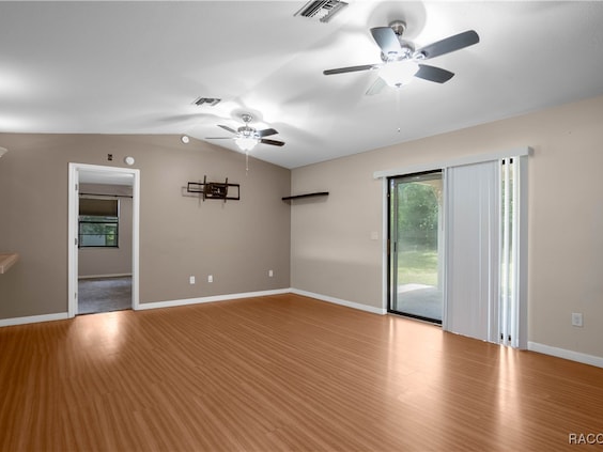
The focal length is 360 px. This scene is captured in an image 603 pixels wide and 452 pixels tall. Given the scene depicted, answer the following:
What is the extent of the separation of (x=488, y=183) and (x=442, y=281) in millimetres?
1429

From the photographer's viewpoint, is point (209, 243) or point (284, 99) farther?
point (209, 243)

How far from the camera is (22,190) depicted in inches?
188

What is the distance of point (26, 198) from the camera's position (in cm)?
480

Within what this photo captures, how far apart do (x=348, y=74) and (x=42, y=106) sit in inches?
127

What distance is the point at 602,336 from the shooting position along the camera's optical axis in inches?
128

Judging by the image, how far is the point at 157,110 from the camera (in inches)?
174

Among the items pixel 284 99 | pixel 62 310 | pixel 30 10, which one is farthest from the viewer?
pixel 62 310

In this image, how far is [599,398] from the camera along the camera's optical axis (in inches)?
105

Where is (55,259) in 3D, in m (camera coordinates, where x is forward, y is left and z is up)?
(4.97, 3.42, -0.46)

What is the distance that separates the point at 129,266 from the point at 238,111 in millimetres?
7287

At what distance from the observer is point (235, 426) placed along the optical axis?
90.1 inches

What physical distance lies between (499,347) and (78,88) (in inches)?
198

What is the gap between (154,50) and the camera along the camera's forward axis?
280 cm

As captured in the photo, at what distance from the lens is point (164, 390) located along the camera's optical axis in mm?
2807

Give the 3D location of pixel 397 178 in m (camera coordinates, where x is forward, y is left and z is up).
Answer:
(5.36, -1.45, 0.71)

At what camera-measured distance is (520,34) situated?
257 cm

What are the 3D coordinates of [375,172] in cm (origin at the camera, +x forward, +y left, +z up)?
(549, -115, 83)

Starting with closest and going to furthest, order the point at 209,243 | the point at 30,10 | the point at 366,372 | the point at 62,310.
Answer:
1. the point at 30,10
2. the point at 366,372
3. the point at 62,310
4. the point at 209,243

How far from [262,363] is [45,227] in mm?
3736

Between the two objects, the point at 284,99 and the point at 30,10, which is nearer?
the point at 30,10

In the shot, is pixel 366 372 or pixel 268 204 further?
pixel 268 204

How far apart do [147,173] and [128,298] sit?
2439 mm
